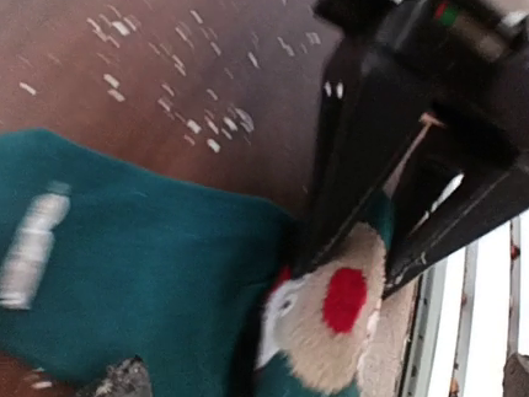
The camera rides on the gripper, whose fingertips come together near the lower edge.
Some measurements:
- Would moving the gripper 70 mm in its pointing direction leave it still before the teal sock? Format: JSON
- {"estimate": false}
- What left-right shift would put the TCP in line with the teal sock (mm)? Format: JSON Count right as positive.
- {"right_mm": -59}
